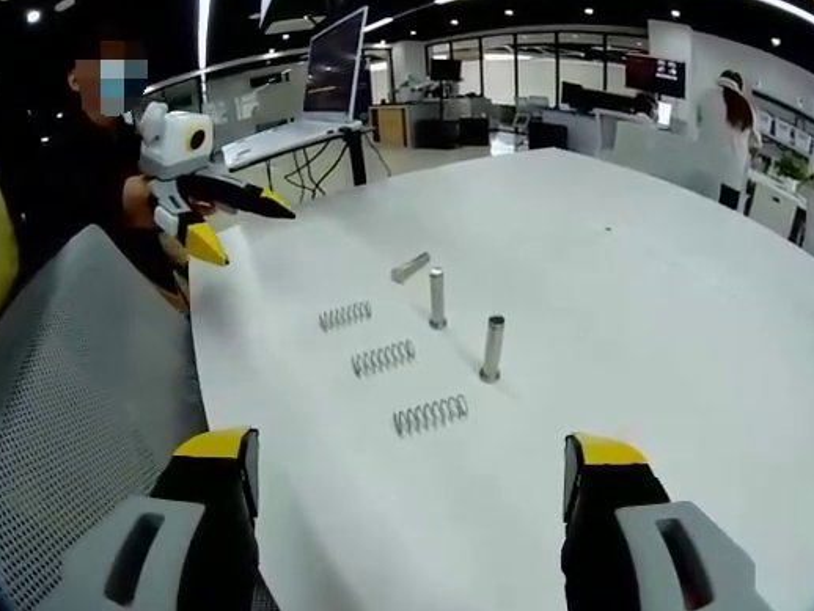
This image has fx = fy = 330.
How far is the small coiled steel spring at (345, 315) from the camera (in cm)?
33.6
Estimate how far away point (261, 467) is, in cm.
19.5
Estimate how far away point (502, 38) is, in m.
4.520
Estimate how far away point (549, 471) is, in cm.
17.8
